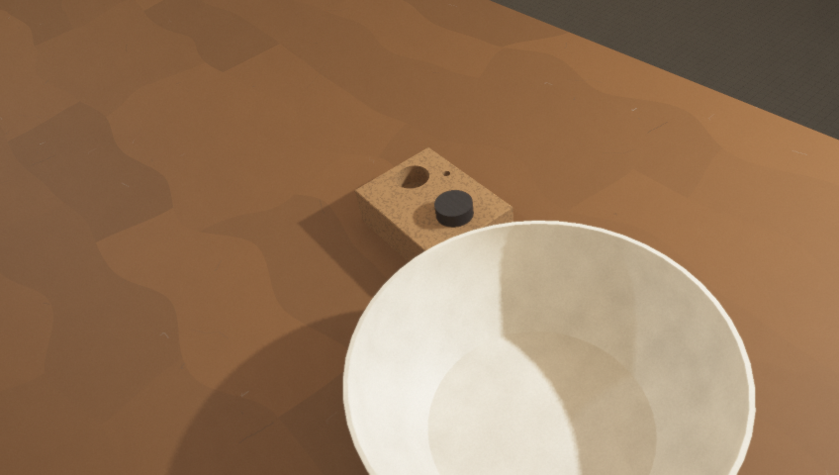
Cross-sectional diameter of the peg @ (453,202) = 2.2 centimeters
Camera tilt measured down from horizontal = 45 degrees
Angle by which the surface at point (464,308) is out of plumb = 40 degrees
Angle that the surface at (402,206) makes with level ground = 0 degrees
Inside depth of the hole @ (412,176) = 1.4 centimeters
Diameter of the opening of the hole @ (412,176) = 2.1 centimeters
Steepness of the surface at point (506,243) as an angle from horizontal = 80 degrees
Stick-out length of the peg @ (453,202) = 0.9 centimeters
